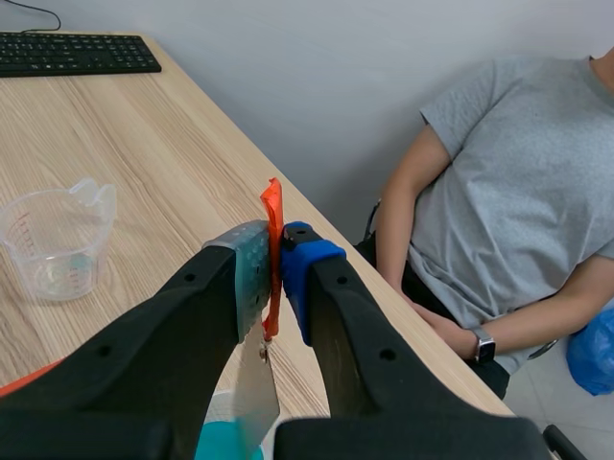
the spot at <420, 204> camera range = 83 cm
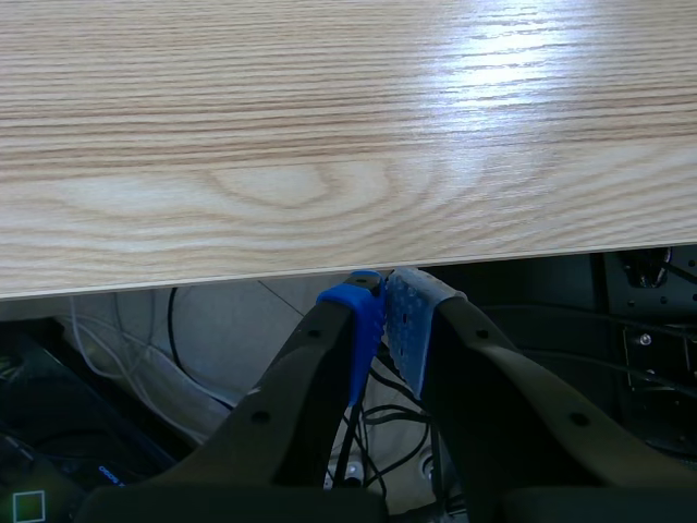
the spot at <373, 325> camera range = 12 cm
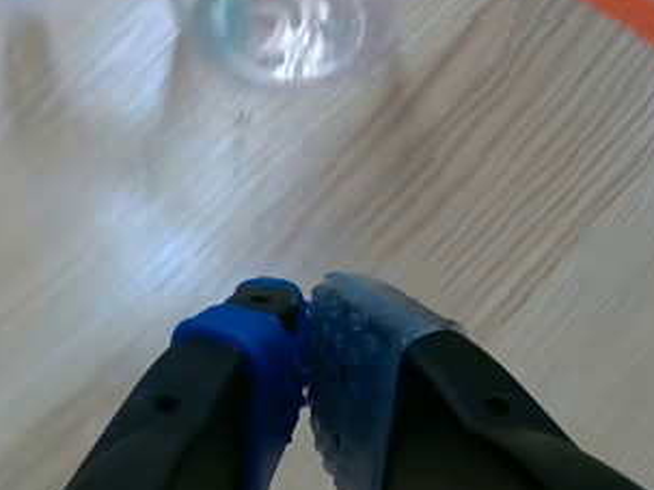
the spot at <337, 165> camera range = 28 cm
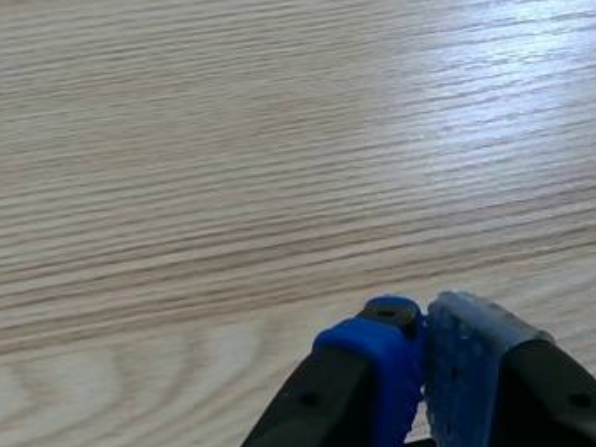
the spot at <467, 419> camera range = 11 cm
